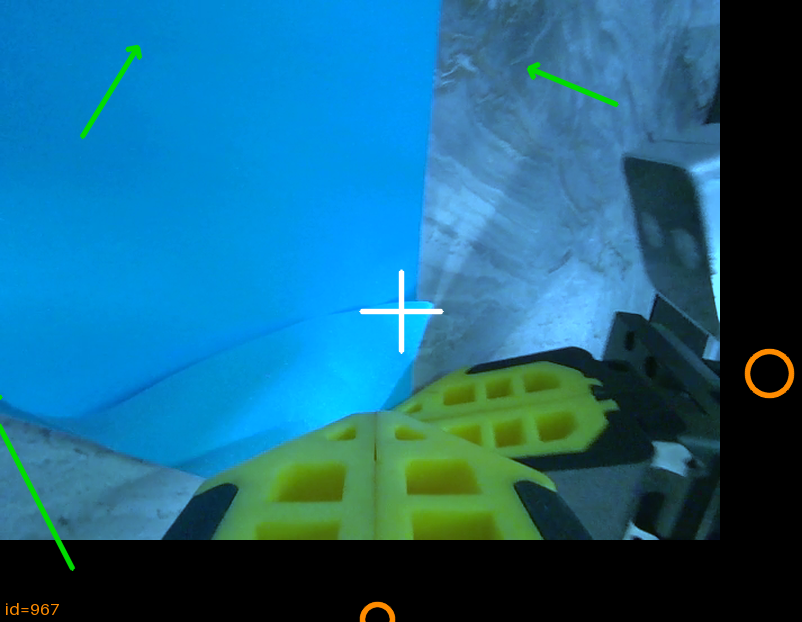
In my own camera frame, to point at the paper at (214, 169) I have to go up.
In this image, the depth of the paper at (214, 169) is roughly 8.3 cm.
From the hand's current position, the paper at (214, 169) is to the left.
